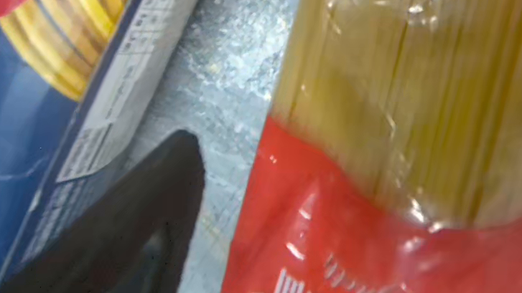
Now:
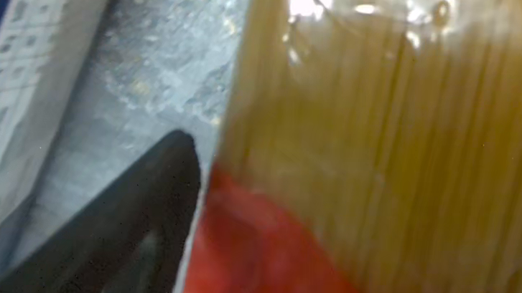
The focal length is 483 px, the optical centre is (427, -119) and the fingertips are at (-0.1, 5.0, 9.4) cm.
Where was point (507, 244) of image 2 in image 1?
[473, 167]
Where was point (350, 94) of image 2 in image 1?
[368, 61]
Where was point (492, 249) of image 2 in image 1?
[462, 170]
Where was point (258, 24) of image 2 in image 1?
[306, 13]
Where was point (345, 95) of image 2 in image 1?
[365, 62]
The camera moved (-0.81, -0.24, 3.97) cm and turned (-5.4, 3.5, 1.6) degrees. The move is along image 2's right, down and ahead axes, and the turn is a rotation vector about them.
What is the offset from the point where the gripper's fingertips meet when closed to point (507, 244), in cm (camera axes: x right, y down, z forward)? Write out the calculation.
In image 1: (473, 167)
Lens distortion: small
Corrected for the turn = (473, 167) rotated by (5.4, -3.5, -1.6) degrees = (449, 107)
Shift in y = 107 - 244 = -137 px
Pixels from centre = 107 - (-119) = 226 px
Depth = (focal length · move down - pixels from centre · move ahead) / shift = (483 · (-0.24) - 226 · 3.97) / (-137) = (-115.92 - 897.22) / (-137) = -1013.14 / (-137) = 7.4 cm
Right of the camera ≈ 1.2 cm
Down from the camera ≈ 5.2 cm
From the fingertips = (right, down, depth) - fingertips = (1.2, 5.2, 7.4) - (-0.1, 5.0, 9.4) = (1.3, 0.2, -2.0) cm
Between the fingers? yes
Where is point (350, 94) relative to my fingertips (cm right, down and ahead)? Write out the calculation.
In image 1: (368, 61)
Lens distortion: small
Corrected for the turn = (368, 61) rotated by (5.4, -3.5, -1.6) degrees = (344, 14)
Shift in y = 14 - 94 = -80 px
Pixels from centre = 14 - (-119) = 133 px
Depth = (focal length · move down - pixels from centre · move ahead) / shift = (483 · (-0.24) - 133 · 3.97) / (-80) = (-115.92 - 528.01) / (-80) = -643.93 / (-80) = 8.0 cm
Right of the camera ≈ -1.3 cm
Down from the camera ≈ 3.3 cm
From the fingertips = (right, down, depth) - fingertips = (-1.3, 3.3, 8.0) - (-0.1, 5.0, 9.4) = (-1.2, -1.7, -1.4) cm
Between the fingers? no
